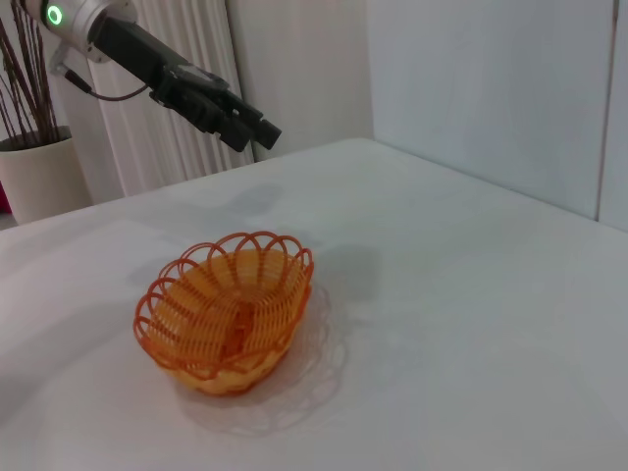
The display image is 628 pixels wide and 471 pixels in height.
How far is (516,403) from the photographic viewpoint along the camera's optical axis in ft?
1.181

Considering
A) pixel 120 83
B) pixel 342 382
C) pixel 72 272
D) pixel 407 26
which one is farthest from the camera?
pixel 120 83

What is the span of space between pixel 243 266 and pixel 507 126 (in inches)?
13.15

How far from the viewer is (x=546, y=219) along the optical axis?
22.85 inches

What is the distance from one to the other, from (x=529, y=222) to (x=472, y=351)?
0.217m

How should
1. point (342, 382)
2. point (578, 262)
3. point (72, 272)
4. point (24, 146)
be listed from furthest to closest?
point (24, 146), point (72, 272), point (578, 262), point (342, 382)

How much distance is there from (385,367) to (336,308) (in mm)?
87

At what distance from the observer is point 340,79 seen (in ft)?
4.550

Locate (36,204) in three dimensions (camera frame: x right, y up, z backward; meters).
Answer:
(-0.979, 0.111, -2.075)

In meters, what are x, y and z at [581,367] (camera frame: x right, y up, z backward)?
(0.166, -0.083, -0.382)

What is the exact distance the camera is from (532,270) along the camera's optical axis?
497 mm

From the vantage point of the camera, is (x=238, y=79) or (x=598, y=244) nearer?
(x=598, y=244)

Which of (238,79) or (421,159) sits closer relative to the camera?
(421,159)

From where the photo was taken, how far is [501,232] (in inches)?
22.34

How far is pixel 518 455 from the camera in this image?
1.067ft

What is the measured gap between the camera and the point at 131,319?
19.99 inches

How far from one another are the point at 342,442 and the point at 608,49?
15.36 inches

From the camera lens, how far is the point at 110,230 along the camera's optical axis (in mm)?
700

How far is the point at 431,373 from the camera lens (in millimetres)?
394

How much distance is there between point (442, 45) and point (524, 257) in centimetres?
29.8

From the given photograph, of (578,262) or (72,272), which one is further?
(72,272)

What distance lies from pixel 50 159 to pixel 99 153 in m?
0.174

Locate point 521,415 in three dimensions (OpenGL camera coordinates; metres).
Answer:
(0.118, -0.105, -0.351)
